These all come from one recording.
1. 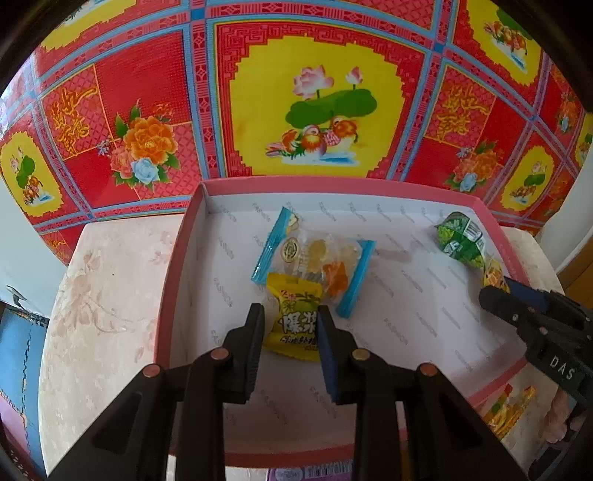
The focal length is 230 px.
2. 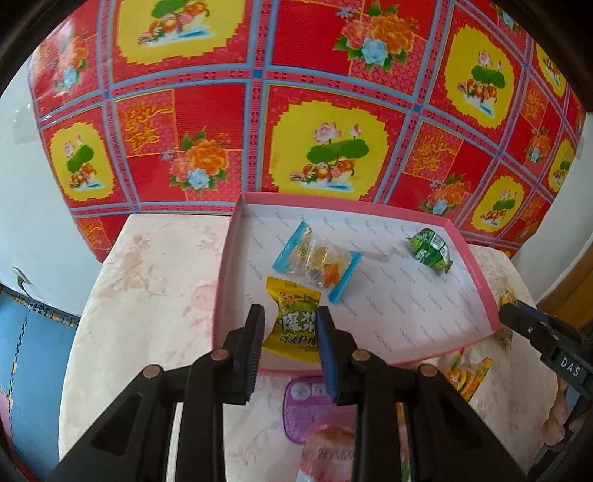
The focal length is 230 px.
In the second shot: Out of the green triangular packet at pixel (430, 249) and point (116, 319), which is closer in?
point (116, 319)
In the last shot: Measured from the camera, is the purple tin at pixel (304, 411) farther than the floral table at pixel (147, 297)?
no
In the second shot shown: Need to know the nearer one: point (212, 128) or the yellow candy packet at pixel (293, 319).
the yellow candy packet at pixel (293, 319)
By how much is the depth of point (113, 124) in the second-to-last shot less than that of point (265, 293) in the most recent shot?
8.2 centimeters
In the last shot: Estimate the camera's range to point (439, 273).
22.7 centimeters
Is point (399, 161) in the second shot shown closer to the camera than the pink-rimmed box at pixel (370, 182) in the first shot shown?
no
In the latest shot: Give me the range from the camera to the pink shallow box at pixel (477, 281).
19.9 centimeters
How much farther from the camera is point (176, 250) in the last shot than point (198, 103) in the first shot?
9.4 centimeters
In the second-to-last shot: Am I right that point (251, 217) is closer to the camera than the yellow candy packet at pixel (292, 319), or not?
no
